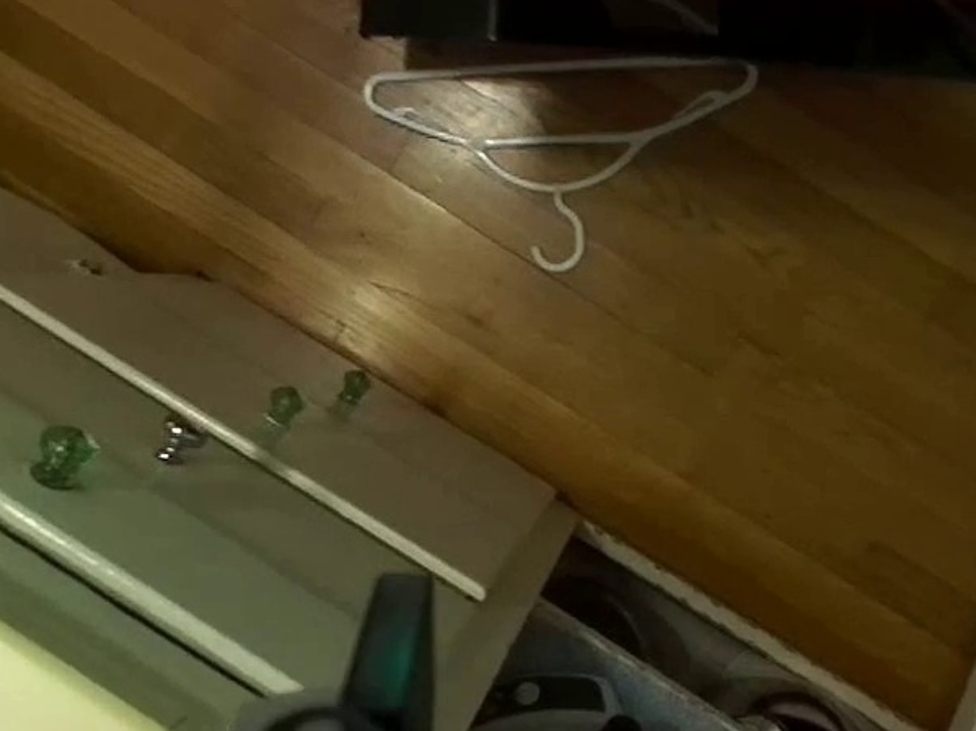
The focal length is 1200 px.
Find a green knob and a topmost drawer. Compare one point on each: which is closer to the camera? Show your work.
Green knob: at (67, 446), depth ≈ 64.4 cm
Topmost drawer: at (378, 458), depth ≈ 104.0 cm
Comparison: 64.4 < 104.0
Closer: green knob
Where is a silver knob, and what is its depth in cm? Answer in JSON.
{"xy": [183, 438], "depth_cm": 77.9}
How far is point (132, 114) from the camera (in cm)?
137.6
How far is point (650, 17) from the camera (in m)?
1.12
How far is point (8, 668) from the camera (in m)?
0.50
